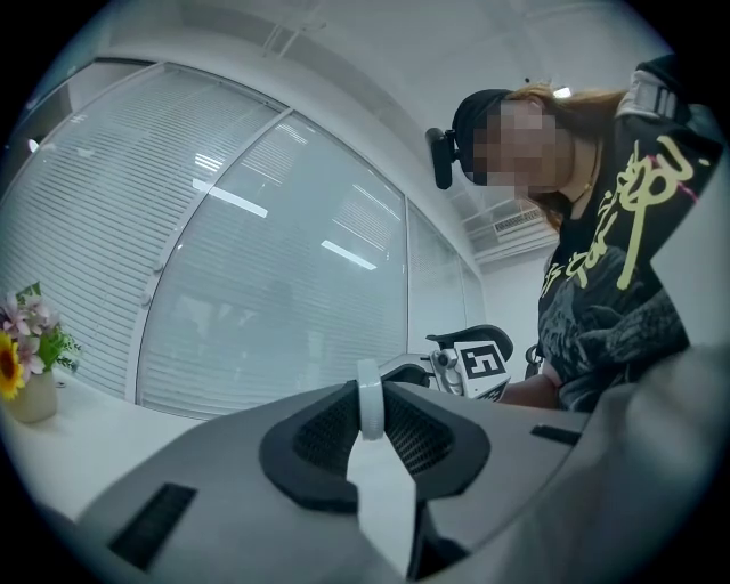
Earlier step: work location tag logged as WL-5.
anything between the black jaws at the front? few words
a white strip-like object

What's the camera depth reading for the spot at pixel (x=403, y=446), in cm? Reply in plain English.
The camera is separated from the spot at pixel (x=403, y=446) by 7.7 centimetres.

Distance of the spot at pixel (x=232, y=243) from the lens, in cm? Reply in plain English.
The spot at pixel (x=232, y=243) sits 47.1 centimetres from the camera.

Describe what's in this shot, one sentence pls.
A fisheye view of a white room with glass panels and blinds, a person in a black printed top and headgear on the right, a potted bunch of flowers on the left, and a grey and black device in front.

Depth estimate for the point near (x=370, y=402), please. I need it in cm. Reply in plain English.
In camera coordinates, the point near (x=370, y=402) has a depth of 9.4 centimetres.

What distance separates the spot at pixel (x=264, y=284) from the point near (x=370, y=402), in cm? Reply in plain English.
Straight-line distance, the spot at pixel (x=264, y=284) to the point near (x=370, y=402): 55.9 centimetres.

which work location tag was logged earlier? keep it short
WL-5

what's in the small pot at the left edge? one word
Flowers

